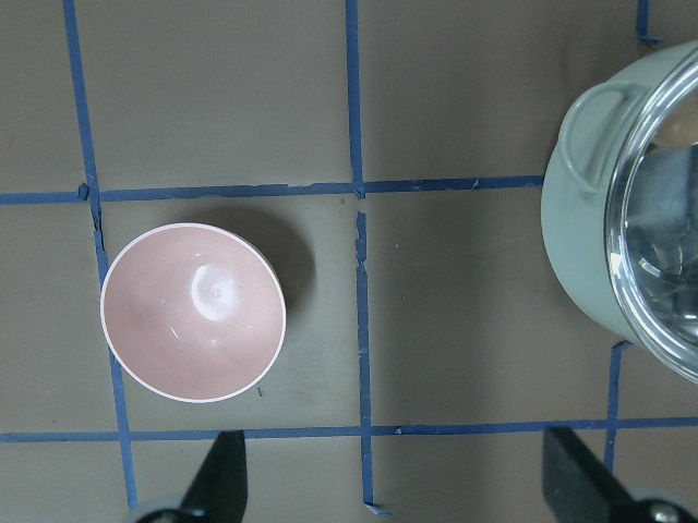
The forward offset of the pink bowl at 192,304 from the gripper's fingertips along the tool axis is 0.301 meters.
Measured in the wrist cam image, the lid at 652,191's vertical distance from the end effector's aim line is 0.087 meters up.
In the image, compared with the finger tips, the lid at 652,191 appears higher.
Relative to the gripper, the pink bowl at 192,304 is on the left.
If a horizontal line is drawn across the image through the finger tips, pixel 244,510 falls below it.
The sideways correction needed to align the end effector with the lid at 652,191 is 0.226 meters right.
